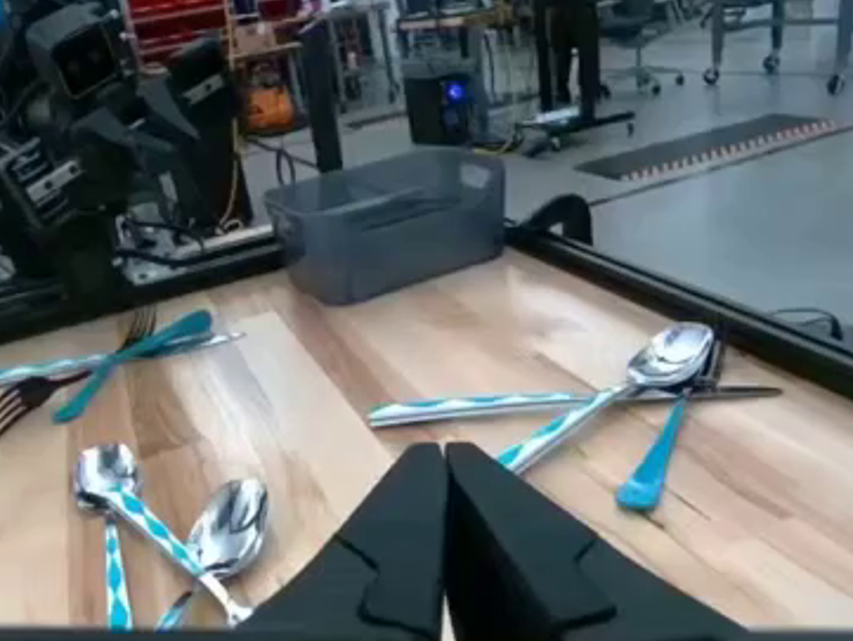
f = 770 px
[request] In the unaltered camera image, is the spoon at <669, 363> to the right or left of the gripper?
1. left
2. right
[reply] 2.
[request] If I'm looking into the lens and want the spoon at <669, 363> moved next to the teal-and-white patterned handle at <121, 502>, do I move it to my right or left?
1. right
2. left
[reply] 1.
